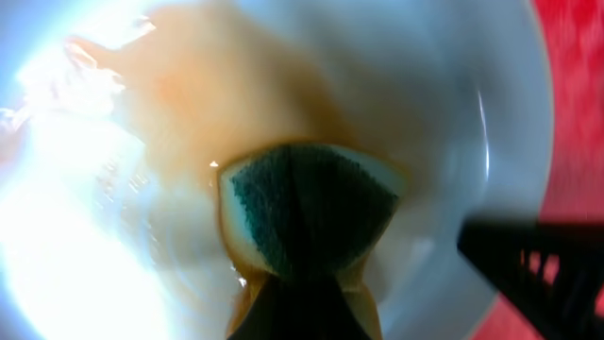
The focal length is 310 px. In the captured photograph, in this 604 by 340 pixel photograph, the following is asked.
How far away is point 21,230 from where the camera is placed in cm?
7.6

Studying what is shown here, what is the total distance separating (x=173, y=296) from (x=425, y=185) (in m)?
0.09

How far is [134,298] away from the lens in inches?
3.68

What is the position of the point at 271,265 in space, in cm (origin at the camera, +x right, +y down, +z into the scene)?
(-0.8, 2.5, 8.2)

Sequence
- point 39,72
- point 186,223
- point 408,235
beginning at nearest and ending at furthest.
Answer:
point 39,72
point 186,223
point 408,235

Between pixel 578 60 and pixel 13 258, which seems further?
pixel 578 60

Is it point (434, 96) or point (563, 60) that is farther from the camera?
point (563, 60)

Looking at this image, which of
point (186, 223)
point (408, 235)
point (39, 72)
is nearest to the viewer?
point (39, 72)

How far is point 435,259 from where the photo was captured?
0.391ft

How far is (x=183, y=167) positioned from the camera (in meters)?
0.08

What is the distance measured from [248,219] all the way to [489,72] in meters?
0.09

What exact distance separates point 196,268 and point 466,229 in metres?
0.10

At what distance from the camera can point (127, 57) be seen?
7.1cm

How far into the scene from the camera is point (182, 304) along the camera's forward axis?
98 millimetres

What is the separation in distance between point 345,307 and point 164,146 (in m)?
0.06

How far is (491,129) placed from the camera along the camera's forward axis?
0.343ft

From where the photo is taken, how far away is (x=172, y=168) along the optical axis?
8.2 centimetres

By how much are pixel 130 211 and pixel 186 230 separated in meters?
0.02

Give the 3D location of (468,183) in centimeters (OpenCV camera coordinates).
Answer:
(6.1, 0.5, 11.1)

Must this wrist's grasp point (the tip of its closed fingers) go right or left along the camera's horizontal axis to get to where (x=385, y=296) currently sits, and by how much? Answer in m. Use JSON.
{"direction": "right", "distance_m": 0.034}

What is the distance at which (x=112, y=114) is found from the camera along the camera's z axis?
0.243ft

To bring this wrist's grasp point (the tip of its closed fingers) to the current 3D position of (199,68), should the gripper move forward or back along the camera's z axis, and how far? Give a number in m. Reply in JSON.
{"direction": "back", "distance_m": 0.019}

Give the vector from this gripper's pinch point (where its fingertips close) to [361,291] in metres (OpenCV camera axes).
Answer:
(0.024, 0.013, 0.022)

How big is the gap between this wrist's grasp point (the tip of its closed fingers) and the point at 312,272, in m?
0.02

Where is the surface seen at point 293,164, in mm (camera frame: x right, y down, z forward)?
(-3, -2, 84)

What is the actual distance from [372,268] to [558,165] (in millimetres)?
105

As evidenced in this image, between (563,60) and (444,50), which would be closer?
(444,50)
